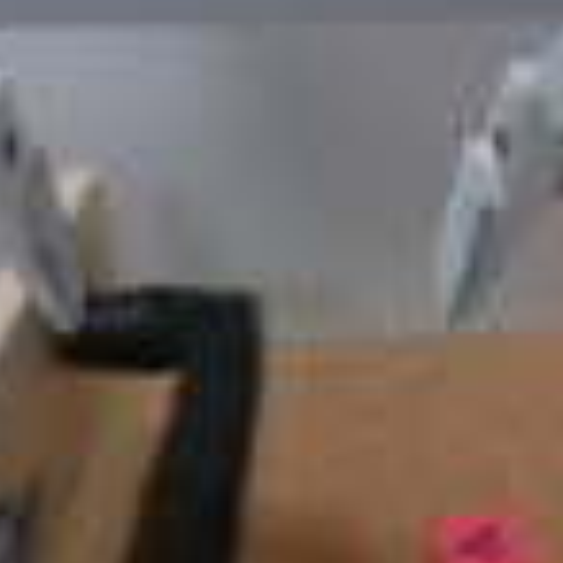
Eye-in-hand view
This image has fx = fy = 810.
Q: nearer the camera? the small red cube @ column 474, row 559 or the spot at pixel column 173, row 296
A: The spot at pixel column 173, row 296.
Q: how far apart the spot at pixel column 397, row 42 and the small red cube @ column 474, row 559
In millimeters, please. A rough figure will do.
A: ~247mm.
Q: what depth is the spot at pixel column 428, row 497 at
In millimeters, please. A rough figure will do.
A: ~408mm.
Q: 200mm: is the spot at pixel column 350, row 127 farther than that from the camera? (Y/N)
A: Y.
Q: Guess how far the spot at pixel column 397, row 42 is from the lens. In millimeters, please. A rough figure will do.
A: ~404mm.
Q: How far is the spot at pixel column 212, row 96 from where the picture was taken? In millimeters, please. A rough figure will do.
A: ~423mm.
